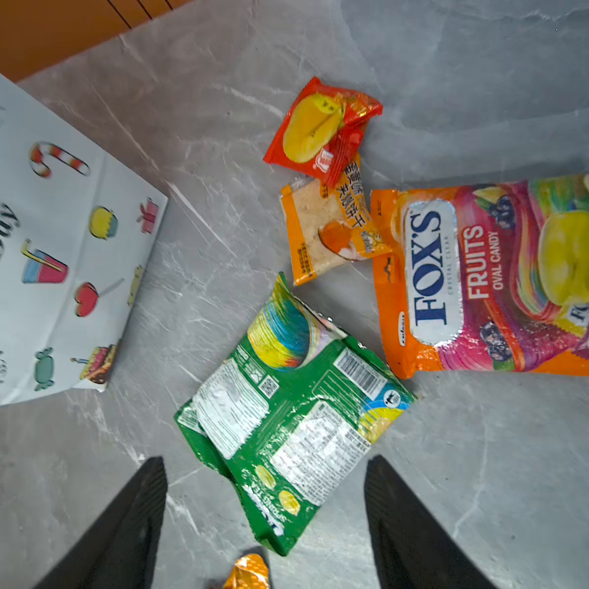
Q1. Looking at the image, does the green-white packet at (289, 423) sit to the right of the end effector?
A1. Yes.

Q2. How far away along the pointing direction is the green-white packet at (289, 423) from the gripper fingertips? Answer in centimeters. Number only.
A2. 11.3

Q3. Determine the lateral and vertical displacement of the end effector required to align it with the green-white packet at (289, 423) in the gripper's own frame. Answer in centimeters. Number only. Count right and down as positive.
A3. 2.1, 10.8

